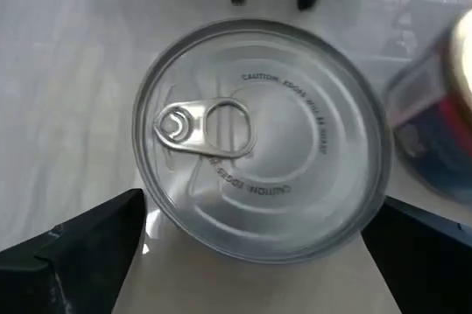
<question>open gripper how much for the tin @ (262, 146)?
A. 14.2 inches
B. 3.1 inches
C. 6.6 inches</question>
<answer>B. 3.1 inches</answer>
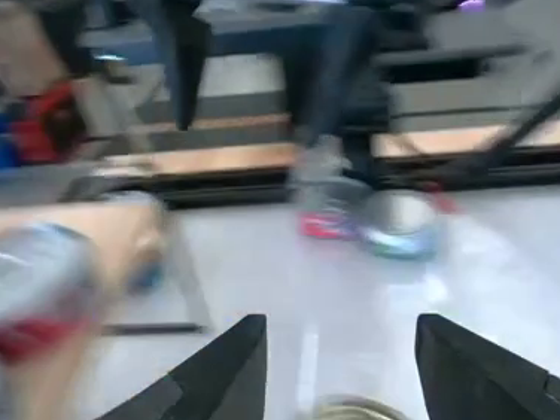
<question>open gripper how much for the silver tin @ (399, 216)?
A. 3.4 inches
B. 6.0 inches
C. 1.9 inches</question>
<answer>A. 3.4 inches</answer>
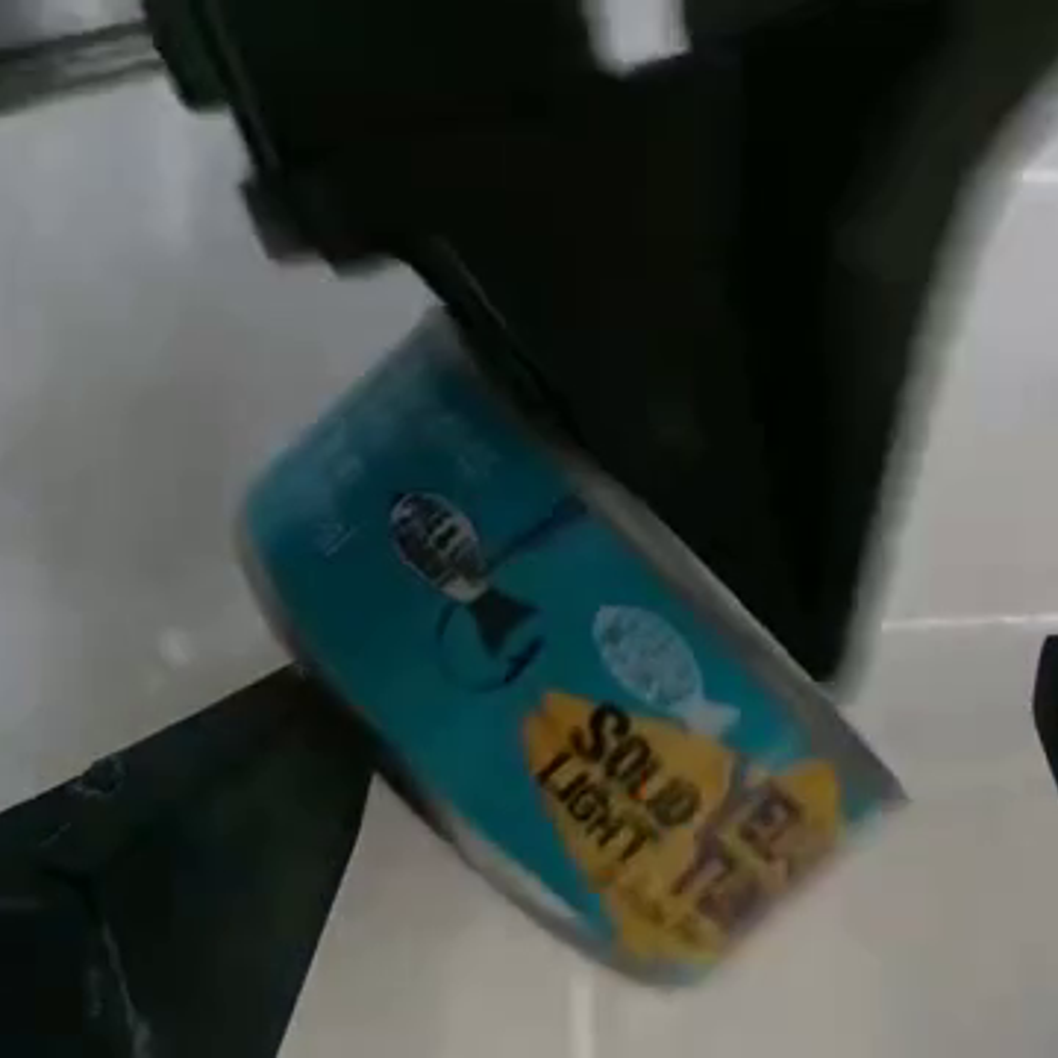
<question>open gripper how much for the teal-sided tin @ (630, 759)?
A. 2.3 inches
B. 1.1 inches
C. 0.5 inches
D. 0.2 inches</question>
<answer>B. 1.1 inches</answer>
